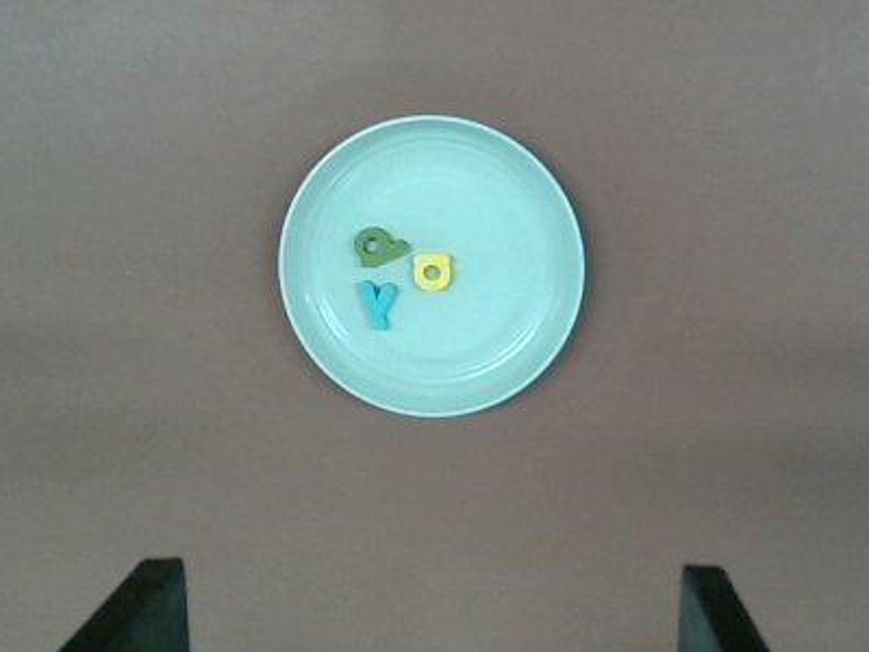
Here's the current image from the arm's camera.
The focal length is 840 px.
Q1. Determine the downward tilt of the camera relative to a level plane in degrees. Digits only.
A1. 76

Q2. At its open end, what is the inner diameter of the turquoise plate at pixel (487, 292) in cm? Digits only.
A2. 18.9

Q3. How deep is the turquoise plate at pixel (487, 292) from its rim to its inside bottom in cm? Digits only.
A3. 1.9

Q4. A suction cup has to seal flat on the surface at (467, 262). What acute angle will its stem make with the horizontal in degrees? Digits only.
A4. 89

